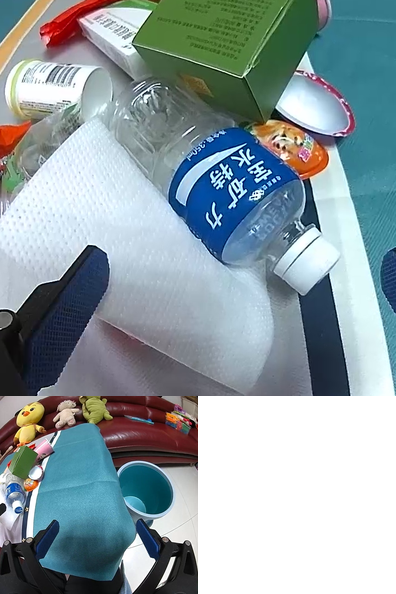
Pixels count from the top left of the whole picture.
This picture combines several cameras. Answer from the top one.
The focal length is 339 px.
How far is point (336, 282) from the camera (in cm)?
17.5
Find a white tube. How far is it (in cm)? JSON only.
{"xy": [50, 88], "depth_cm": 22.6}
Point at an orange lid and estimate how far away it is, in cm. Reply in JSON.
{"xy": [291, 150], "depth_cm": 21.5}
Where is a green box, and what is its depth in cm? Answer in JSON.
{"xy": [230, 30], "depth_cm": 19.7}
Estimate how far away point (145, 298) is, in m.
0.122
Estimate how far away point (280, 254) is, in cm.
16.2
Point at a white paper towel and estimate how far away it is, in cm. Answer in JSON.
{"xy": [136, 256], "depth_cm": 12.8}
